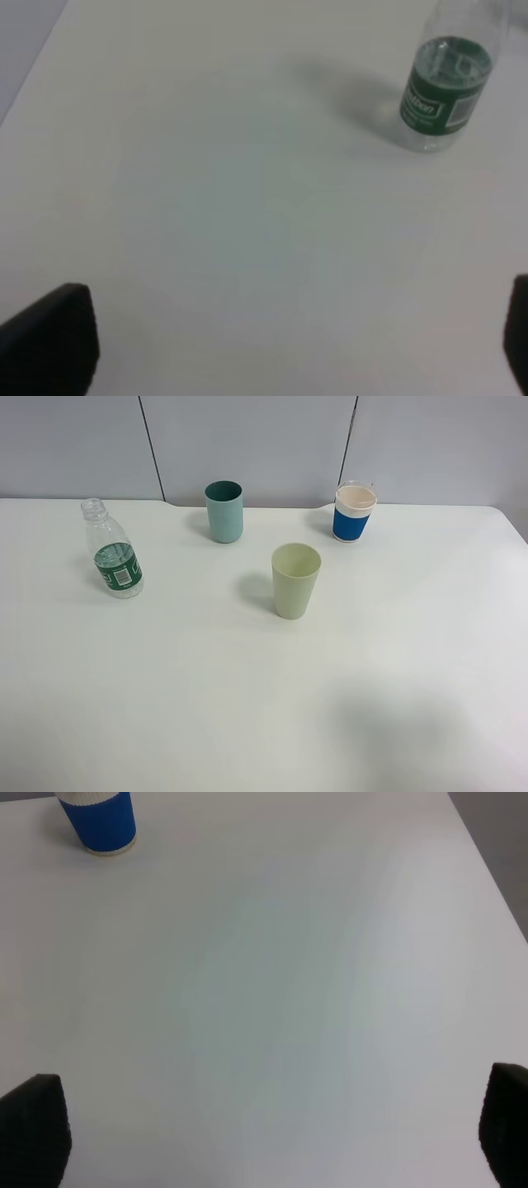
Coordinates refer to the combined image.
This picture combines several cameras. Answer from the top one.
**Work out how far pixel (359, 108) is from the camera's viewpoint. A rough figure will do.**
Estimated at 50 cm.

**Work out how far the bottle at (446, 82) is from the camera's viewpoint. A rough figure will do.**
Estimated at 39 cm.

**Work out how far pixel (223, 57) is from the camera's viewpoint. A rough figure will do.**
Estimated at 54 cm.

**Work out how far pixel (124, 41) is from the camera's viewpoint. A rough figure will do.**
Estimated at 55 cm.

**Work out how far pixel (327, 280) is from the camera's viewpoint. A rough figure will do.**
Estimated at 39 cm.

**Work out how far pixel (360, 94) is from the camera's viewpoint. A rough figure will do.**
Estimated at 51 cm.

